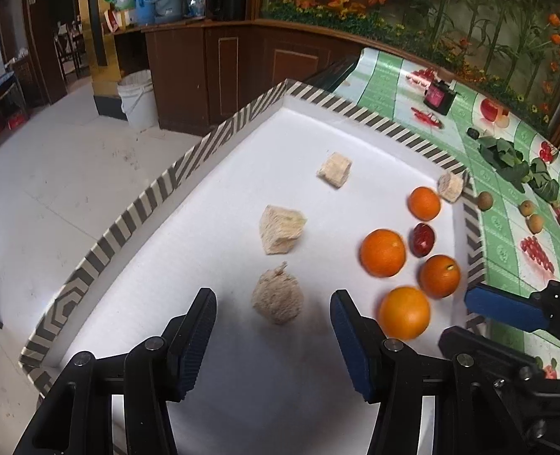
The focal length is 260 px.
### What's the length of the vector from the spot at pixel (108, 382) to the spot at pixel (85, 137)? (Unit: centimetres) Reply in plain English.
Measured in 3D, the distance from the spot at pixel (108, 382) to the spot at pixel (85, 137) is 214.8 centimetres.

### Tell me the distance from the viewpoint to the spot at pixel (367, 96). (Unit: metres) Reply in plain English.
Measured from the camera, the spot at pixel (367, 96) is 0.377 metres away.

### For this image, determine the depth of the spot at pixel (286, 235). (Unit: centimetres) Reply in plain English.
From the viewpoint of this photo, the spot at pixel (286, 235) is 14.4 centimetres away.

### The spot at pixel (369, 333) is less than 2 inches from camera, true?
no

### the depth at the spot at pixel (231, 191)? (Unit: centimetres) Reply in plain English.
The spot at pixel (231, 191) is at a depth of 18.8 centimetres.

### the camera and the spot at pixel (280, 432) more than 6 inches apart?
no

